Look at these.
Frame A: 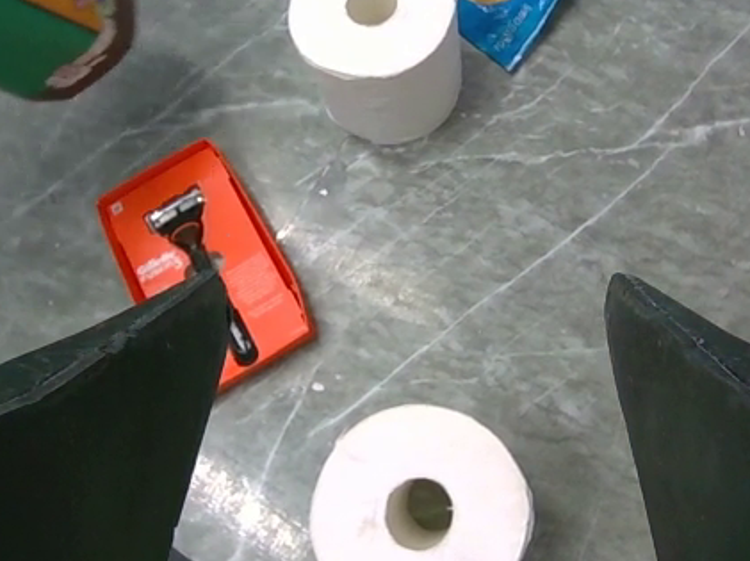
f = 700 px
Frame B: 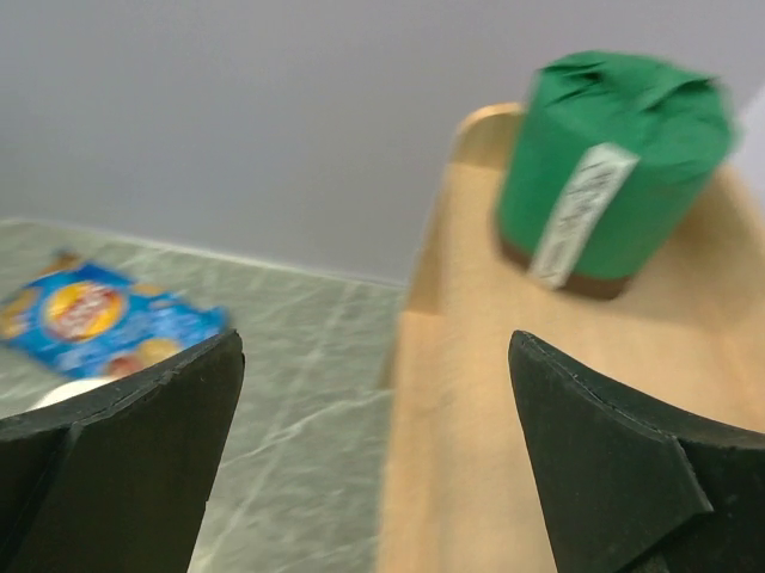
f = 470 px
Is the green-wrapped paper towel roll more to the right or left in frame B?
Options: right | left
right
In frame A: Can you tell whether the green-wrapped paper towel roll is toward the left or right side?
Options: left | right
left
